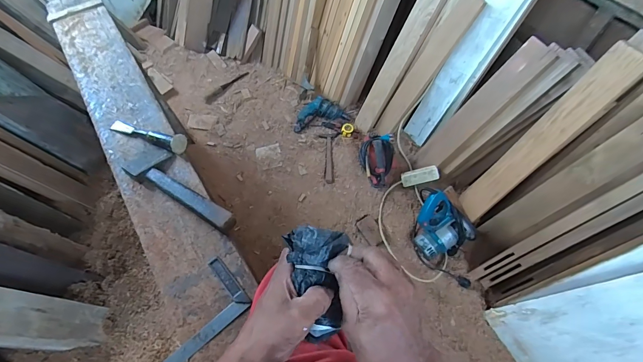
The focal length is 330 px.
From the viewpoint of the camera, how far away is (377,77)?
156.4cm

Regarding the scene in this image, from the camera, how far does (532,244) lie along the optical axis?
109.8 cm

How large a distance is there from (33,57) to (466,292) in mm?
2018

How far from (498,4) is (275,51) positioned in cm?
112.5

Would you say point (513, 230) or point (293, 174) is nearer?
point (513, 230)

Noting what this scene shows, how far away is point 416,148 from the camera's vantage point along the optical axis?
1632 millimetres

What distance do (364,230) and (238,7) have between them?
4.712 ft

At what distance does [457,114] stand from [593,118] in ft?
1.618

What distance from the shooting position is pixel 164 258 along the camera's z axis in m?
0.716

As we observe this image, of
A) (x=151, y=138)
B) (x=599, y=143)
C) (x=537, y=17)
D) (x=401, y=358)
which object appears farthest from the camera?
(x=537, y=17)

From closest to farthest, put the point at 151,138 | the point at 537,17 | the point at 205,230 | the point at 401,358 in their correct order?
the point at 401,358
the point at 205,230
the point at 151,138
the point at 537,17

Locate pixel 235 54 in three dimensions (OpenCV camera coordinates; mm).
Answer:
(-497, -733, 1917)

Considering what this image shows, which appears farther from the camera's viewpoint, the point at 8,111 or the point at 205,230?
the point at 8,111

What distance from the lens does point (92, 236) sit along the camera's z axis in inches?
48.34

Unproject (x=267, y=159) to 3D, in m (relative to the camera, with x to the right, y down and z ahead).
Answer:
(-0.268, -0.105, 1.626)

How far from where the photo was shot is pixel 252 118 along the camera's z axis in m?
1.748

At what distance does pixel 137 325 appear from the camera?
1.032 metres

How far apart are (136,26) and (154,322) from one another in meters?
1.801

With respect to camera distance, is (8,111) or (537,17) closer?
(8,111)

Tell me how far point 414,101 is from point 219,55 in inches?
45.67

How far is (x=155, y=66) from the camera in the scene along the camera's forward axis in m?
1.882

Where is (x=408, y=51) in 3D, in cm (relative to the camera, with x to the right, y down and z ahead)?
(36.8, -55.0, 141.6)

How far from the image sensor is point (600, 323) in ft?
3.035
